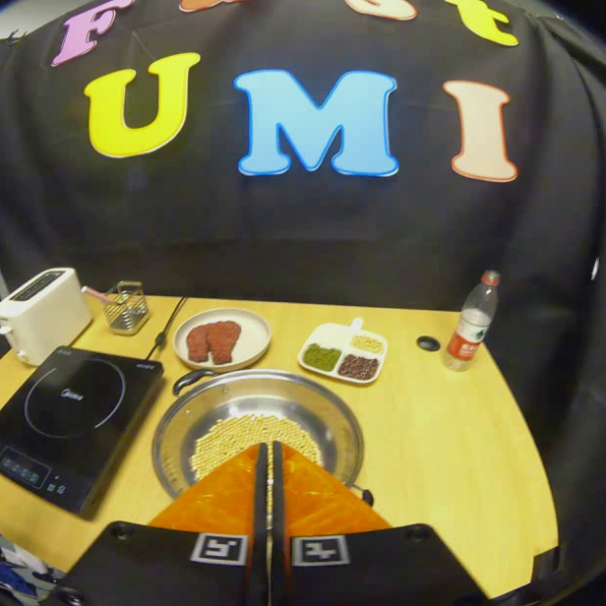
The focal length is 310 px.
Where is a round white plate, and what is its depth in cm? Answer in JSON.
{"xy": [254, 336], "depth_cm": 67.6}
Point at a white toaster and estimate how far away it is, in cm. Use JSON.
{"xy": [43, 317], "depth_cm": 55.5}
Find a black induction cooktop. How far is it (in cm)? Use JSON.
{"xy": [52, 440], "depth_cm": 35.0}
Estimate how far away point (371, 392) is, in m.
0.527
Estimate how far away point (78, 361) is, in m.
0.521
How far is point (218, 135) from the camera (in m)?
0.591
